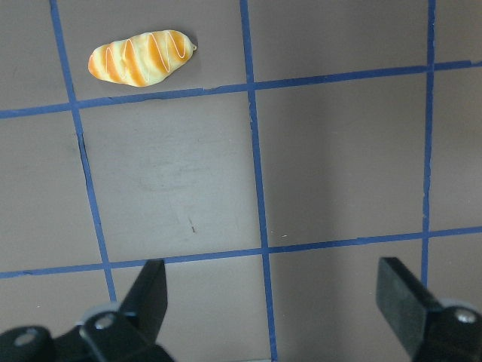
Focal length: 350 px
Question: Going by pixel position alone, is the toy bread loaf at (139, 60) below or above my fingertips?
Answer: In the 2D image, the toy bread loaf at (139, 60) is above the fingertips.

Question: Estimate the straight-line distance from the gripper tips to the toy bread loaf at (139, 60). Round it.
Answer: Around 14 in to the toy bread loaf at (139, 60).

